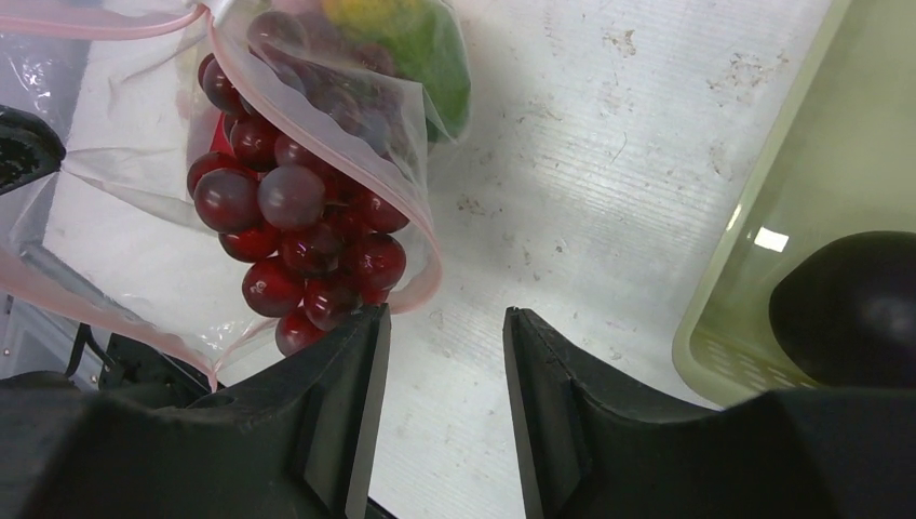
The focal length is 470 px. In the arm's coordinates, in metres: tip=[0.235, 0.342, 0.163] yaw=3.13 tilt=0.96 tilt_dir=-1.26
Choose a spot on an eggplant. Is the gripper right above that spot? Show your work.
Eggplant: pixel (844, 300)
Where the gripper would land: (552, 292)
Offset right in the image ≈ 0.128 m
Offset up in the image ≈ 0.003 m
Image right, in the arm's axes = (cos(yaw), sin(yaw)) = (cos(3.13), sin(3.13)) = (-1.000, 0.012)
Image up, in the arm's axes = (-sin(yaw), cos(yaw)) = (-0.012, -1.000)
Move = offset right × image right + offset up × image up = 0.128 × (-1.000, 0.012) + 0.003 × (-0.012, -1.000) = (-0.128, -0.001) m
New position = tip + move = (0.235, 0.342) + (-0.128, -0.001) = (0.107, 0.341) m
Length of the move = √((-0.128)² + (-0.001)²) = 0.128 m
Lined up (within 0.02 m)? 0.128 ≥ 0.02, so no
